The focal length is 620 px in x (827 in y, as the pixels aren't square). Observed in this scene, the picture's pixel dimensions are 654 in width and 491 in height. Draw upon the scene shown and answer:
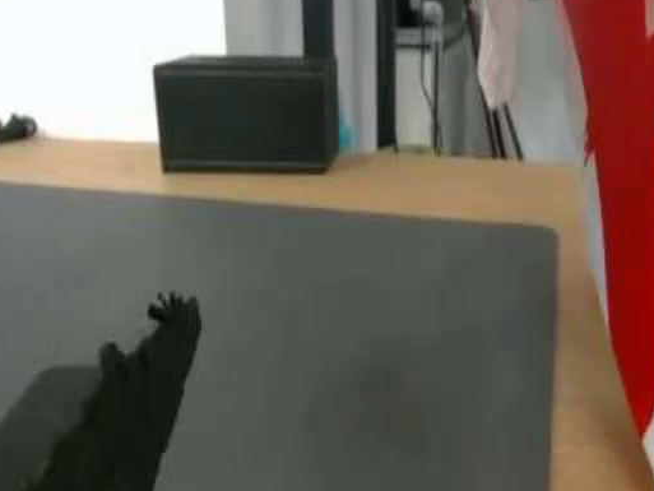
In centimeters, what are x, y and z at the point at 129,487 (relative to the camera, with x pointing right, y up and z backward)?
(-3.2, -3.0, -10.5)

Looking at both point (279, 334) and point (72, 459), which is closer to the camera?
point (72, 459)

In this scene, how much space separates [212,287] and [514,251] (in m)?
0.214

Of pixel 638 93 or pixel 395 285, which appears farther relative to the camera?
pixel 395 285

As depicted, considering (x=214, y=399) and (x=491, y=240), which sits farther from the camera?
(x=491, y=240)

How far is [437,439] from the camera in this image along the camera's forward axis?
0.829 ft

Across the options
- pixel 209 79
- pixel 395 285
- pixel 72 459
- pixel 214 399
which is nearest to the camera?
pixel 72 459

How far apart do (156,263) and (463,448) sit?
290 mm

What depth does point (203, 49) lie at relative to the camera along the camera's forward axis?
91.3cm

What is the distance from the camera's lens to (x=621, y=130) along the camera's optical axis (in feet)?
0.702

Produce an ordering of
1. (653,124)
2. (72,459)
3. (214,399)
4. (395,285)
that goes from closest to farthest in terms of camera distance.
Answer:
(72,459) → (653,124) → (214,399) → (395,285)

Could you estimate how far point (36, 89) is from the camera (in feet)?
3.307

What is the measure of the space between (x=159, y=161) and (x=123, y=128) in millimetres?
170

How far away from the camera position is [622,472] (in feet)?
0.740

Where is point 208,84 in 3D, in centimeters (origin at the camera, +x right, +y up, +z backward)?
(-13.3, 13.8, -75.3)

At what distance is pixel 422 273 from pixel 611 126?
0.681 ft

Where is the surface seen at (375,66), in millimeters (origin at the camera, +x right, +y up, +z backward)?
(120, 319, -1517)

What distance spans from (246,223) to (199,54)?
0.427m

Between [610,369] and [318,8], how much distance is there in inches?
30.18

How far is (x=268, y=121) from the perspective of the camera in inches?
29.64

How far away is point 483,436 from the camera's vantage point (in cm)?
25.2

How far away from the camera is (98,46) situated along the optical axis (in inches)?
37.74

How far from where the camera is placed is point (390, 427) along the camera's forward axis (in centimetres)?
26.3
